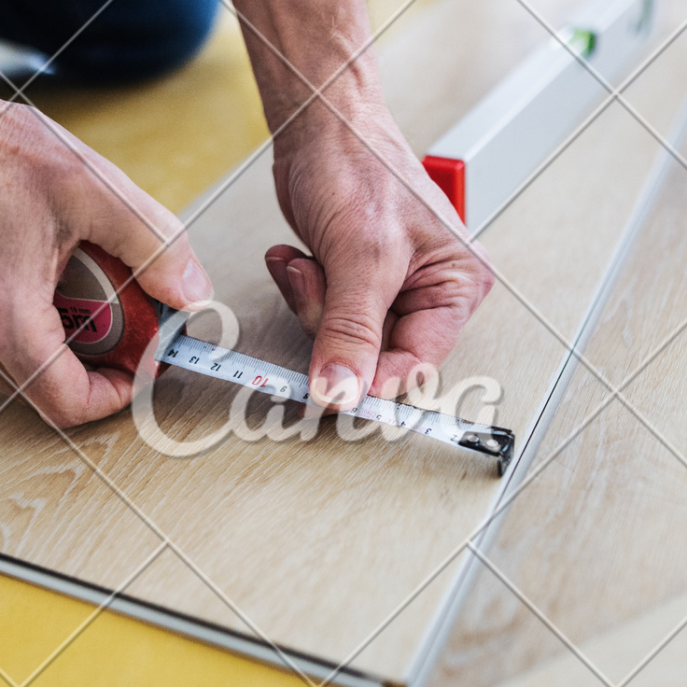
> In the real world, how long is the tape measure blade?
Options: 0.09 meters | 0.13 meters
0.13 meters
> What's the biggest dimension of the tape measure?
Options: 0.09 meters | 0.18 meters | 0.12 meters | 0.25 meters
0.18 meters
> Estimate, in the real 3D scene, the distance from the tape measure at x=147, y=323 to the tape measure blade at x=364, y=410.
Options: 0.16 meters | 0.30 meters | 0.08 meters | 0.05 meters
0.08 meters
